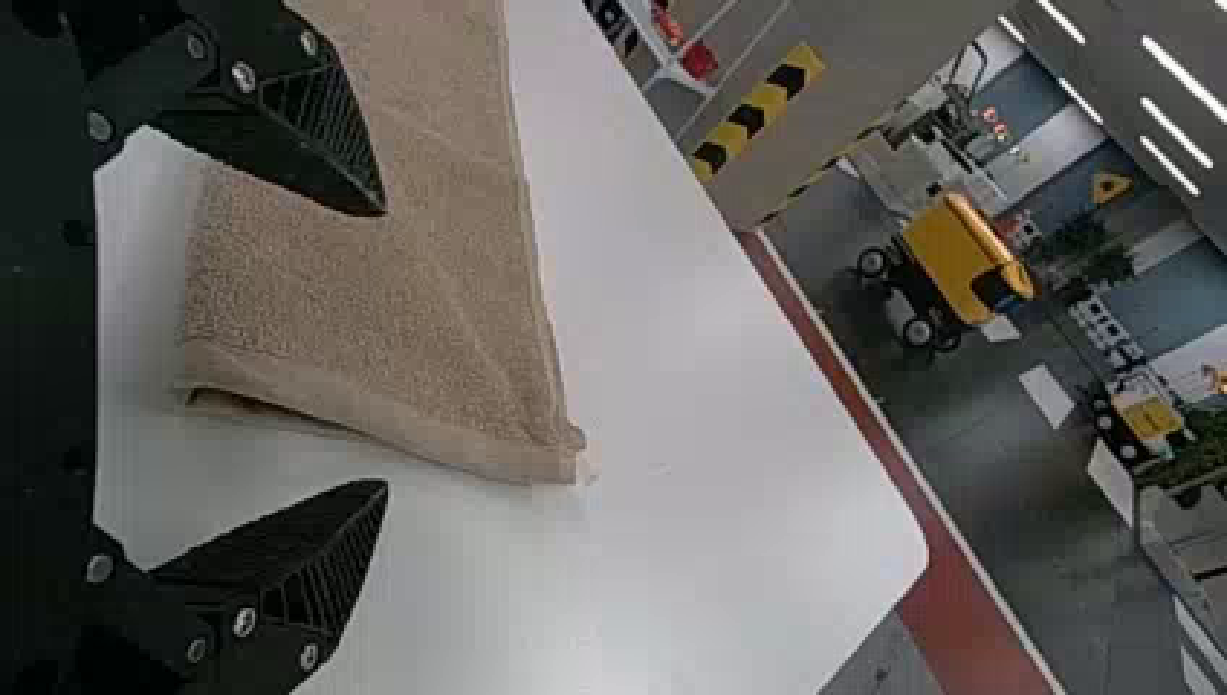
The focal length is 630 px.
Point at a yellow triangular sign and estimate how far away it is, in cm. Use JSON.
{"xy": [1109, 192], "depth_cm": 324.4}
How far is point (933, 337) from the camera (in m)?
3.79
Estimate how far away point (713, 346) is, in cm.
45.2
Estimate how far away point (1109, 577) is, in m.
3.88
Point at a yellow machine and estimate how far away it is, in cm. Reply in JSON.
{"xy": [947, 264], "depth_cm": 368.8}
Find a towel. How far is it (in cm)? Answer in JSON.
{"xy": [368, 331], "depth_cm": 25.2}
